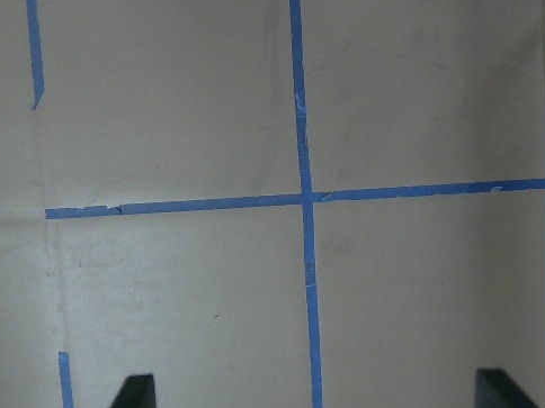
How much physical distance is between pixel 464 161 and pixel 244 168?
205mm

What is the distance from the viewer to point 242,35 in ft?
1.572

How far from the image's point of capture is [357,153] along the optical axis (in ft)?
1.605

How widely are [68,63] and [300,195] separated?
248 mm

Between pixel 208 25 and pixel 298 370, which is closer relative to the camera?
pixel 208 25

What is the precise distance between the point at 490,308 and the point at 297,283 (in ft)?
0.610

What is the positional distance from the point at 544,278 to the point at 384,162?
0.622 feet

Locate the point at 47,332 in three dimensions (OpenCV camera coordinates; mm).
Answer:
(-219, 125, 513)

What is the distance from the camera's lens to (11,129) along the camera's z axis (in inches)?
19.36

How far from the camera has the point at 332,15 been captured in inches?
18.73

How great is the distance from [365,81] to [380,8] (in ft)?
0.219

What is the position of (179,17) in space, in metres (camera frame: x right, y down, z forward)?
(-0.085, -0.172, 0.478)

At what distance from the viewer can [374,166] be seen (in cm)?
49.0

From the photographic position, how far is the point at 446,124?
1.591 ft

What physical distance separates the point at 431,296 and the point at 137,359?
29.1 centimetres

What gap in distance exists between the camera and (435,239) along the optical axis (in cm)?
49.7

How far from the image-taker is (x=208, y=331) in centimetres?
51.0

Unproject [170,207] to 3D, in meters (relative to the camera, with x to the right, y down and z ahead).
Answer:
(-0.097, 0.003, 0.498)

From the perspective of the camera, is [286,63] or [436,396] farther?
[436,396]

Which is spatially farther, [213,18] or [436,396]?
[436,396]

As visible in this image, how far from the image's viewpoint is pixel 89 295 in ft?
1.667
